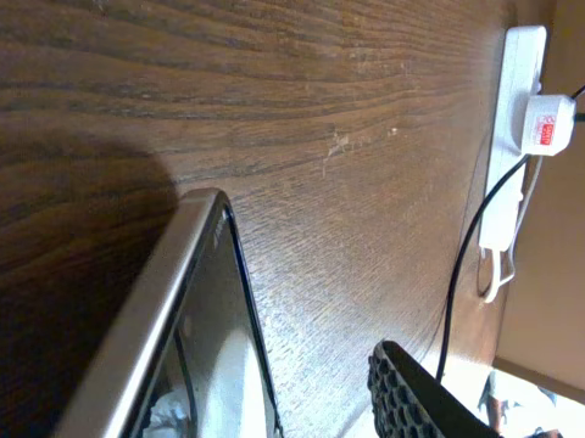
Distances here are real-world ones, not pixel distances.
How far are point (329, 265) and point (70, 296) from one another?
9.4cm

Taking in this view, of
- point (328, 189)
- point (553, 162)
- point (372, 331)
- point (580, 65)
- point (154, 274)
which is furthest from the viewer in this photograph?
point (553, 162)

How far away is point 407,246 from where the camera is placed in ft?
0.72

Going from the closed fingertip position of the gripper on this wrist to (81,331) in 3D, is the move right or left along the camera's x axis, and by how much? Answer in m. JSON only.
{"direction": "left", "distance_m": 0.042}

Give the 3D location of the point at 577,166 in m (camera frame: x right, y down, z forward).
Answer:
(0.492, -0.092, 0.664)

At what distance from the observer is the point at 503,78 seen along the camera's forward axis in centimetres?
34.4

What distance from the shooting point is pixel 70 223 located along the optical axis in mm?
71

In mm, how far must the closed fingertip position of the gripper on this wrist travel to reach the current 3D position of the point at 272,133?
61

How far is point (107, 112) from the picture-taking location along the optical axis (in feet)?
0.24

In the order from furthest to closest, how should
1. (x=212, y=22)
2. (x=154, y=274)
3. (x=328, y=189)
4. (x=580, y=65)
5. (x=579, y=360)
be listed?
(x=579, y=360) > (x=580, y=65) > (x=328, y=189) > (x=212, y=22) > (x=154, y=274)

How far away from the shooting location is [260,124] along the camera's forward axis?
0.11m

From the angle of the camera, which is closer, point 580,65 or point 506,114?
point 506,114

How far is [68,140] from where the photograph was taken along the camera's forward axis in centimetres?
6.9

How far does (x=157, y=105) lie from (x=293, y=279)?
0.236 feet

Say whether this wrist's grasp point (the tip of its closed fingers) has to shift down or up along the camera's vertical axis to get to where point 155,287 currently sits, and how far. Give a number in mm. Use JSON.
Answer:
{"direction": "up", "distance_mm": 24}

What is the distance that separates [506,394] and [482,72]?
2.44m

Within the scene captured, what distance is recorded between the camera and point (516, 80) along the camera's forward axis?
33.8 cm

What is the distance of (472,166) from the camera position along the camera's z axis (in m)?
0.32

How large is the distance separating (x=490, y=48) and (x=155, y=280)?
327 millimetres

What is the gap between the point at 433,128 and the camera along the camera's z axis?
0.725 feet

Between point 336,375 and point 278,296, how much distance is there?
6.8cm

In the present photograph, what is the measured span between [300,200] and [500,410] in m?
2.65

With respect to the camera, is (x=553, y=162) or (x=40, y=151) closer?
(x=40, y=151)

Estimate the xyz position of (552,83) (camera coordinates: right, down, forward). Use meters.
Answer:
(0.444, -0.232, 0.657)

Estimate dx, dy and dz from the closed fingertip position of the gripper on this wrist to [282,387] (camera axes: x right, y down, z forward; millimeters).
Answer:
(-5, 25, 42)

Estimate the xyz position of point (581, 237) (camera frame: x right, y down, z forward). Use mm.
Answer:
(518, 34, 686)

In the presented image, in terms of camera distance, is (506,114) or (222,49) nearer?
(222,49)
